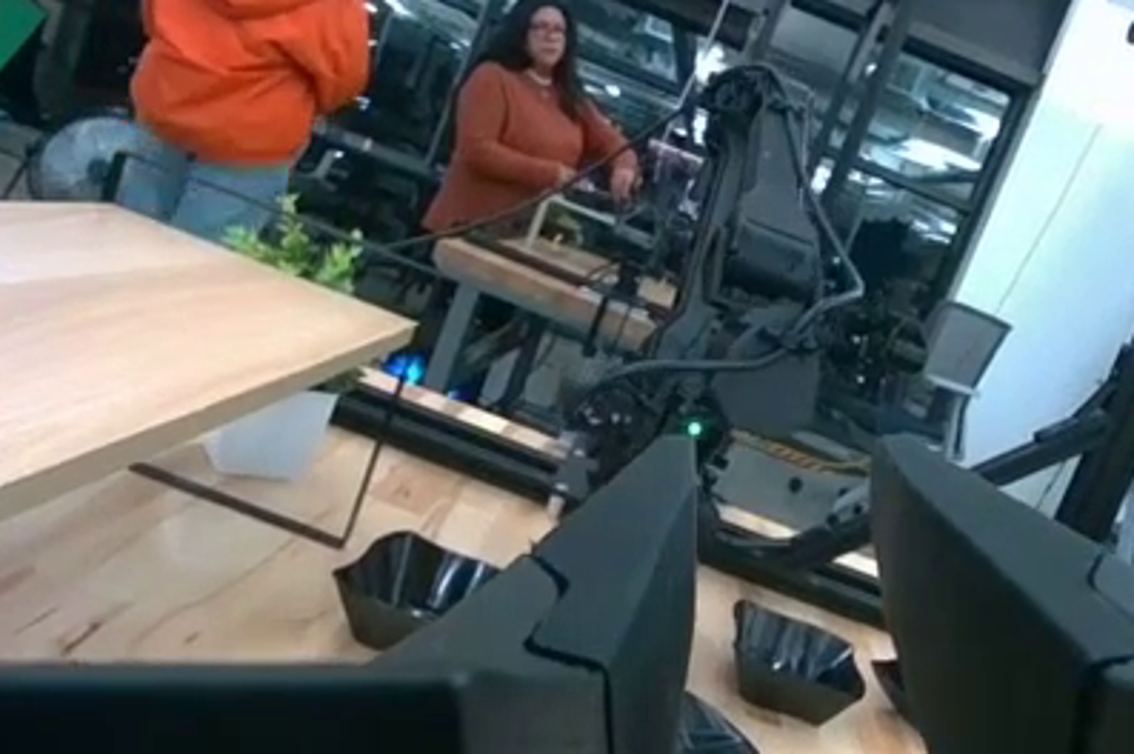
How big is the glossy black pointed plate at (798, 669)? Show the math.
True span: about 8.3 cm
Edge pixels: (735, 646), (864, 694)
Span in the image = sqrt((864 - 735)^2 + (694 - 646)^2) = 138 px
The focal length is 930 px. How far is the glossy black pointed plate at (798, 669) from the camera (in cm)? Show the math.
Depth = focal length * true span / span in the image = 930 * 8.3 / 138 = 55.9 cm
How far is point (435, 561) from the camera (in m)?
0.528
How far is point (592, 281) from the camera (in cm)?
213.2
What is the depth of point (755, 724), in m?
0.542
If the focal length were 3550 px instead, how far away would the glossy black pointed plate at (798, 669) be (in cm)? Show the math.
Depth = focal length * true span / span in the image = 3550 * 8.3 / 138 = 213.5 cm
